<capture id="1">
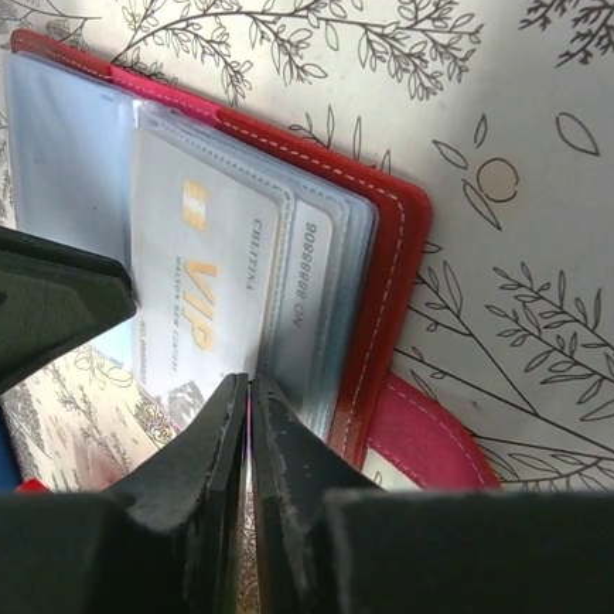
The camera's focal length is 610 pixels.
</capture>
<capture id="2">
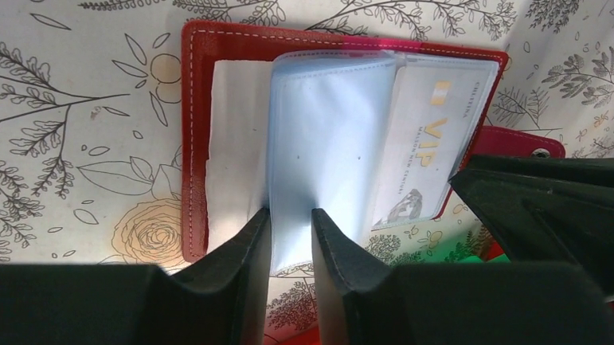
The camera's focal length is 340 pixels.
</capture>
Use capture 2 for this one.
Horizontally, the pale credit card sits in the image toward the right.
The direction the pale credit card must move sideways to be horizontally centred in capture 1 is right.
